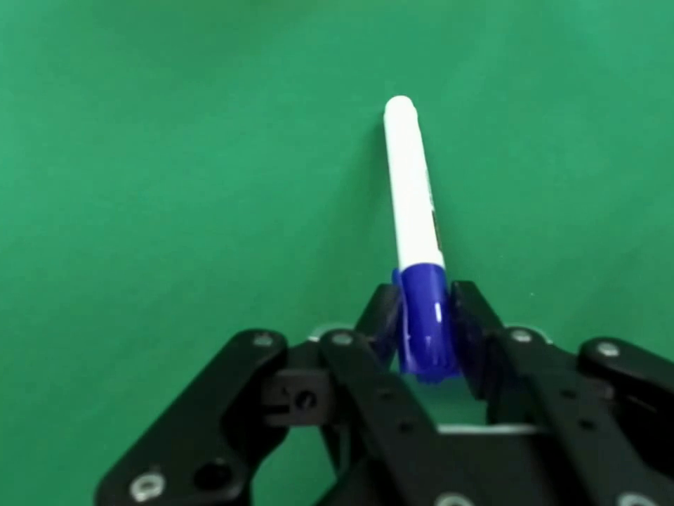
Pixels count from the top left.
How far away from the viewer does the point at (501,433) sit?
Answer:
0.096 m
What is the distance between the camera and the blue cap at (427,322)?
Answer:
0.155 m
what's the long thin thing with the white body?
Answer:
A marker
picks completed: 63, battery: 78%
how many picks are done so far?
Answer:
63 picks
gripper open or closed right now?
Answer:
Closed on the marker's cap
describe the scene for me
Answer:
A black two-fingered gripper reaches in from the bottom of the frame, with its fingertips on either side of the blue cap of a white marker. The marker's white body points away from the gripper. The background is a plain green surface with nothing else on it.
